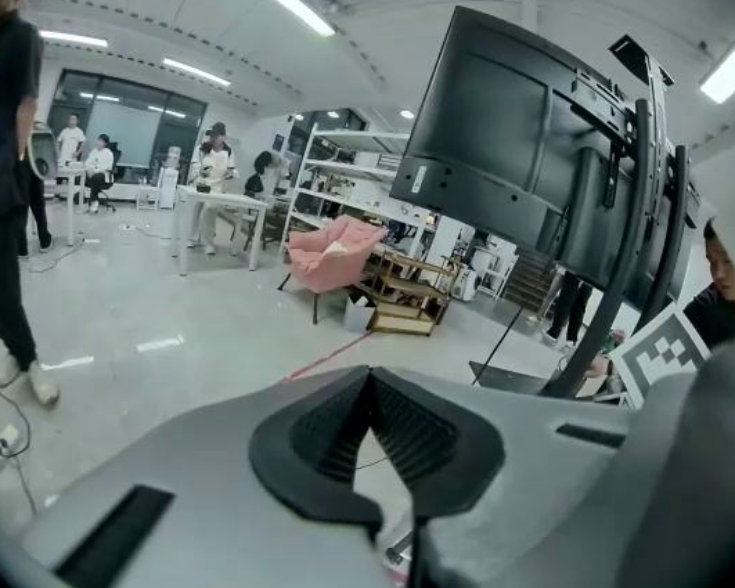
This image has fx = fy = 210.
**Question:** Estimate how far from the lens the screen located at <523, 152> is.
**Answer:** approximately 0.34 m

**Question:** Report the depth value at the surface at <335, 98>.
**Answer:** approximately 2.74 m

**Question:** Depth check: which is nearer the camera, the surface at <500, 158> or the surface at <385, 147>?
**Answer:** the surface at <500, 158>

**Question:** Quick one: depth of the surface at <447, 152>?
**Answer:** approximately 0.38 m

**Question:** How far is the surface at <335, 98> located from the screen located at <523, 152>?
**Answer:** approximately 4.02 m

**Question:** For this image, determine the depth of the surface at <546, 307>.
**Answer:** approximately 2.72 m

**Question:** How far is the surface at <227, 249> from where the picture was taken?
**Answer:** approximately 2.48 m

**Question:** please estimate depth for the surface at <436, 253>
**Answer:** approximately 2.30 m

